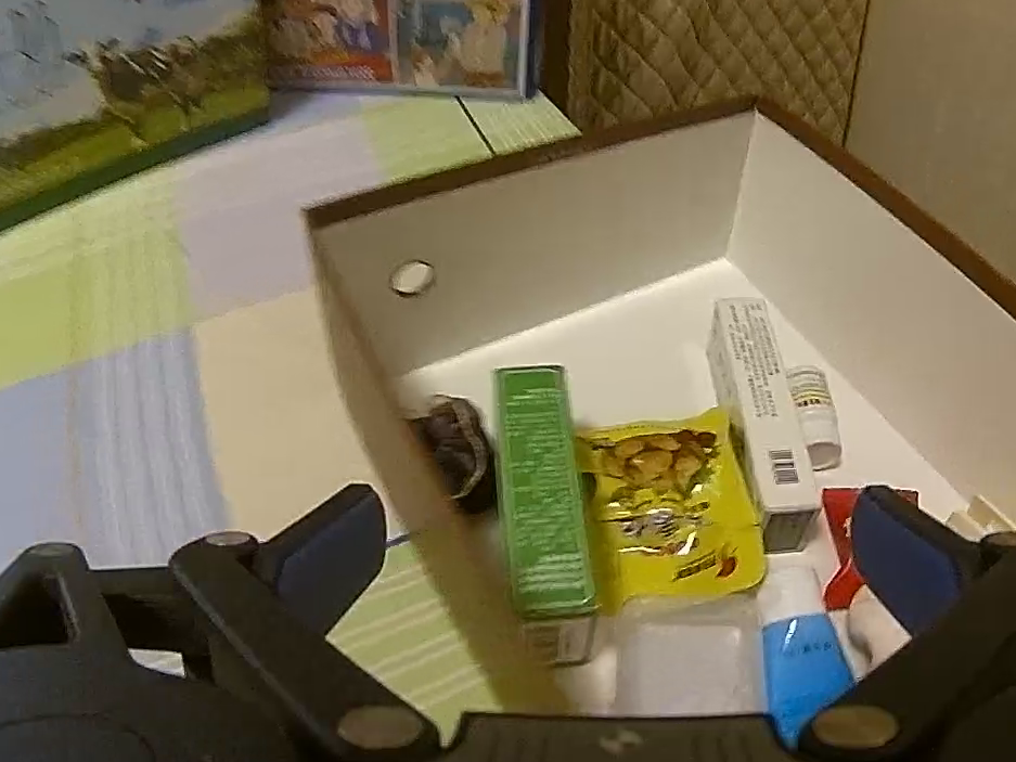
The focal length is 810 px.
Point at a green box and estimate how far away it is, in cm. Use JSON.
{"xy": [548, 556], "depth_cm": 27.7}
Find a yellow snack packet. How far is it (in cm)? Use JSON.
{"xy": [669, 502], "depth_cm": 34.0}
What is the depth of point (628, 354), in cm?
42.8
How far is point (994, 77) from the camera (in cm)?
77.7
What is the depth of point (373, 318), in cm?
36.4
